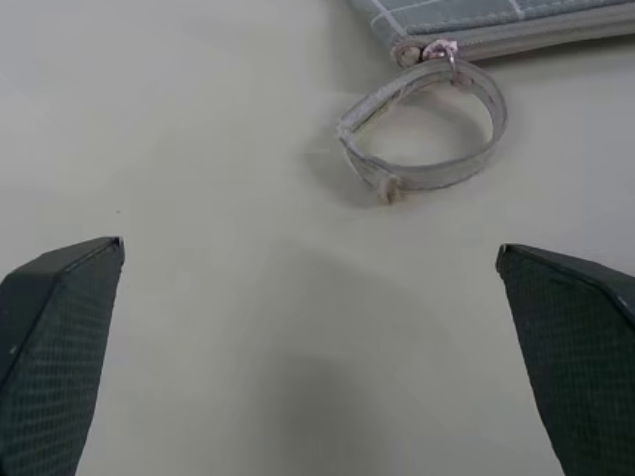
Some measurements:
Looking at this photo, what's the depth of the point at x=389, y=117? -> Approximately 175 millimeters
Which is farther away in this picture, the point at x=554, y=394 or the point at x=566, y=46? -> The point at x=566, y=46
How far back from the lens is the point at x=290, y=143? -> Approximately 170 millimeters
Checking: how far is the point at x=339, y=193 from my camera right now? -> Approximately 157 millimeters
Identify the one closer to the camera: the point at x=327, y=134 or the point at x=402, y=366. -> The point at x=402, y=366
